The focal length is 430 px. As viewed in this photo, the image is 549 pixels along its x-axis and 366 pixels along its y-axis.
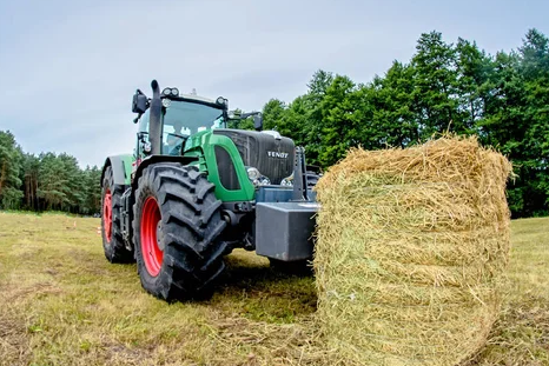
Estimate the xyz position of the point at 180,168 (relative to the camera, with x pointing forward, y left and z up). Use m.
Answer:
(4.28, 0.95, 0.14)

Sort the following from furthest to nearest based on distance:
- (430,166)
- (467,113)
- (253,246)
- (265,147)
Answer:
(467,113), (265,147), (253,246), (430,166)

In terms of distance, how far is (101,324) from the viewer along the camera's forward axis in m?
3.42

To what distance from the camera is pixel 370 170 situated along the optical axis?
2.97 meters

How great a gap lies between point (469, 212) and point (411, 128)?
2953cm

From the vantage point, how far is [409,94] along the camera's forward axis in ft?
102

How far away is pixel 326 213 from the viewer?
3.20 meters

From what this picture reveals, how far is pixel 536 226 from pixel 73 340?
17.1 m

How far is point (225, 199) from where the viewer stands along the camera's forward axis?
4.57 metres

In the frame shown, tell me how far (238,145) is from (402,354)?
292 cm

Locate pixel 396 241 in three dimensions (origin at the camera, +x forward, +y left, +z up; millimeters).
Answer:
(2798, -790, -384)

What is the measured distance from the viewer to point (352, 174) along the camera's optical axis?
120 inches

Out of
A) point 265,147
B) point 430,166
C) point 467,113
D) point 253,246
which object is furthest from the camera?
point 467,113

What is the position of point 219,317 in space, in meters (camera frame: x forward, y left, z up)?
(3.76, 0.49, -1.20)

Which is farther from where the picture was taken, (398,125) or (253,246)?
(398,125)

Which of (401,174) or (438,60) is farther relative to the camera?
(438,60)

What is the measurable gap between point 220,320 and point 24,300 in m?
1.98

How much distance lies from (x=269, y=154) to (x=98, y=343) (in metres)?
2.84

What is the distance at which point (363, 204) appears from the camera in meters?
2.97

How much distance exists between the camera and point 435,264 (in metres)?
2.74

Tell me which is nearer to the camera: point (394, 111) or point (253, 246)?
point (253, 246)

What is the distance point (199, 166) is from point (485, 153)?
2941mm

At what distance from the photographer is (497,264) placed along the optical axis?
9.85ft
